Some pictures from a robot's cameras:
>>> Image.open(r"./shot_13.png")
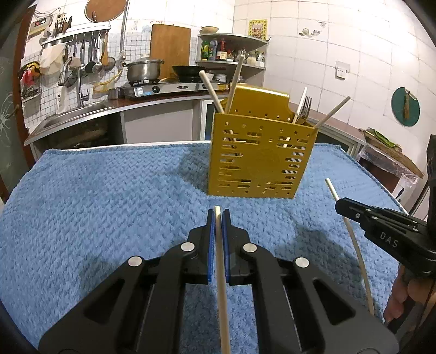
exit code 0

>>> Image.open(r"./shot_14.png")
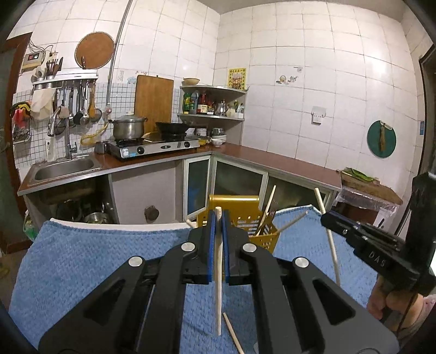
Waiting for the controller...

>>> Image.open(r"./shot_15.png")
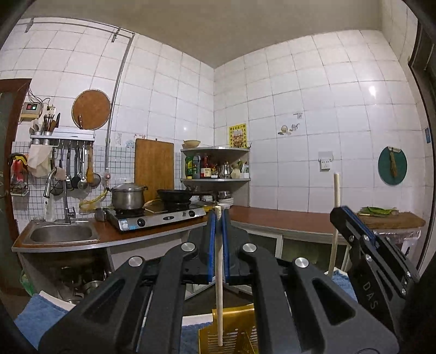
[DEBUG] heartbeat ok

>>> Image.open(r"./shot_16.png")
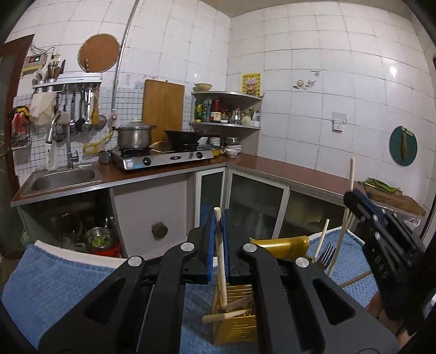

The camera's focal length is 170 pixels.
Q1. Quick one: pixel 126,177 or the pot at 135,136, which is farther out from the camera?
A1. pot at 135,136

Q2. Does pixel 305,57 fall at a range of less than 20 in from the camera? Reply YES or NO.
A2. NO

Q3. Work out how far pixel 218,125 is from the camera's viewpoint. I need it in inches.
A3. 71.8

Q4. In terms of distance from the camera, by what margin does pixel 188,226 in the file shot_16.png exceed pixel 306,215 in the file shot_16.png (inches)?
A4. 11.0

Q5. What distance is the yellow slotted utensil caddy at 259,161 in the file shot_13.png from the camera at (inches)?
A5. 9.1

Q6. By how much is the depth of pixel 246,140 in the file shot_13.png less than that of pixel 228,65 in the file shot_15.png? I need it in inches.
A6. 71.8

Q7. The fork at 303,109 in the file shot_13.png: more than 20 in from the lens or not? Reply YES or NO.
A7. NO

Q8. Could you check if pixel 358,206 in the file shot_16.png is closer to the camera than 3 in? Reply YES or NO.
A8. NO

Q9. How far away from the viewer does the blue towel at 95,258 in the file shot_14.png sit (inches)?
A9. 11.0

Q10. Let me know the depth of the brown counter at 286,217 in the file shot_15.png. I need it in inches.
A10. 49.7

